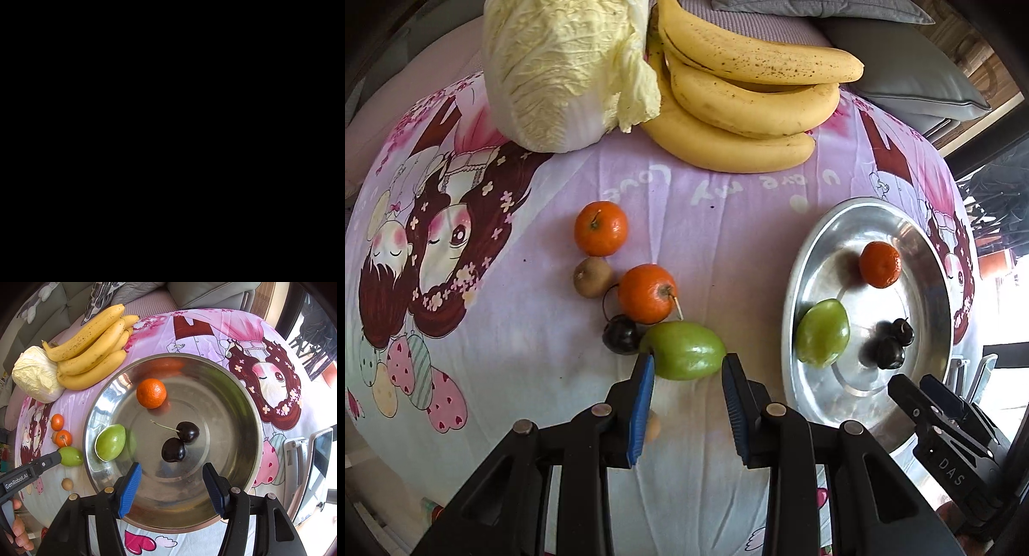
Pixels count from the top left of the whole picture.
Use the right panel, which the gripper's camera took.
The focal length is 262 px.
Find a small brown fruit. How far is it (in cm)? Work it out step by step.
Position in the image: (592, 277)
Edges: (577, 293), (607, 262)
Apparent size = √((607 − 577)² + (293 − 262)²) = 43 px
Real size ≈ 2.7 cm
Distance from the camera = focal length × real size ÷ apparent size = 262 × 2.7 ÷ 43 = 16.5 cm
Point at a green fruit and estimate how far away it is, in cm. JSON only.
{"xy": [685, 351], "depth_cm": 14.5}
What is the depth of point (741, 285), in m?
0.185
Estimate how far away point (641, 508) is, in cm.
15.2
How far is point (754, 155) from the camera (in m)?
0.183
